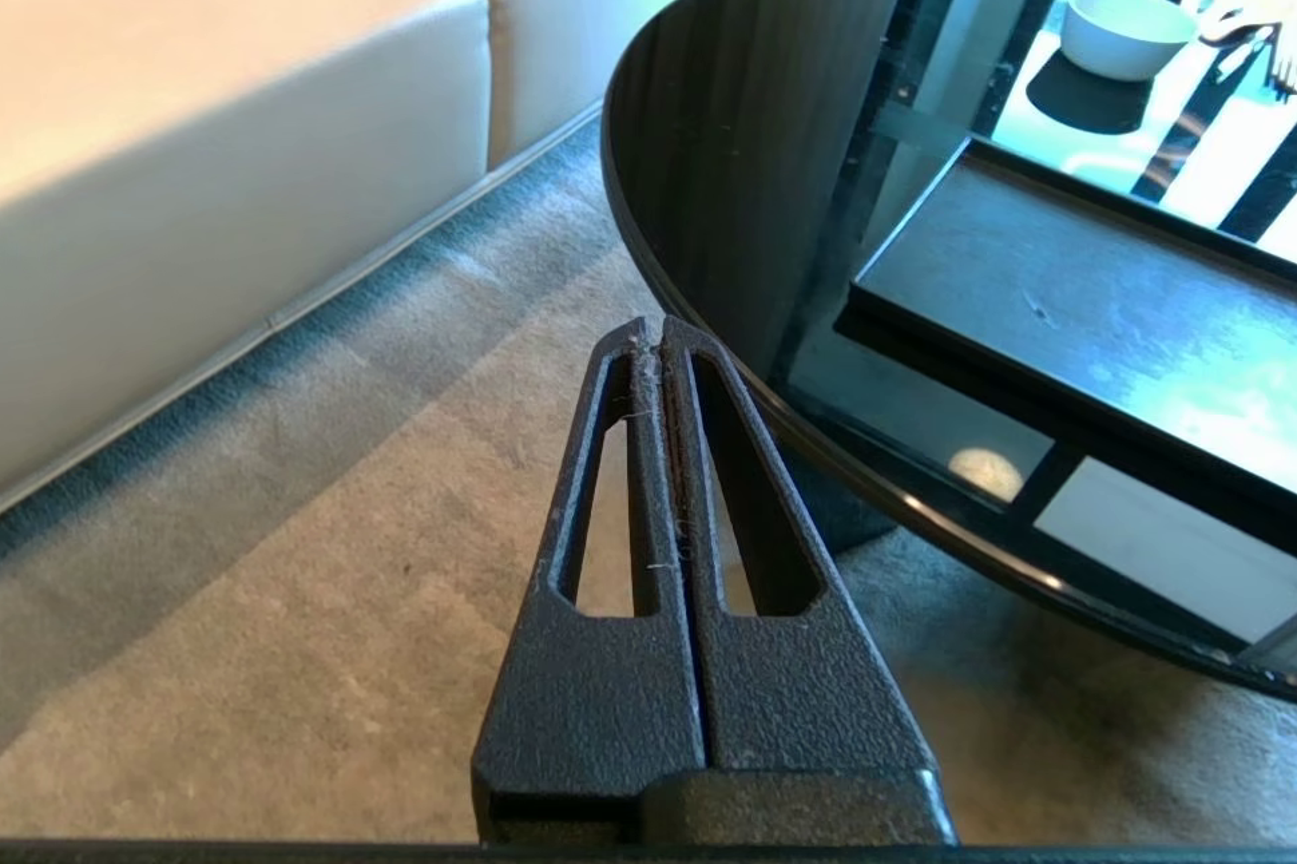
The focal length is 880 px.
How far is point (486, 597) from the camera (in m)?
0.914
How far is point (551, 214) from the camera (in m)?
1.392
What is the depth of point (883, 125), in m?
0.745
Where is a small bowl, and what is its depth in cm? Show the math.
Position in the image: (1130, 30)
Endpoints: (1065, 16), (1178, 51)
Size in pixels = √((1178 − 1065)² + (51 − 16)²) = 118 px
Physical size ≈ 10.4 cm
Depth = focal length × physical size ÷ size in pixels = 880 × 10.4 ÷ 118 = 77.6 cm
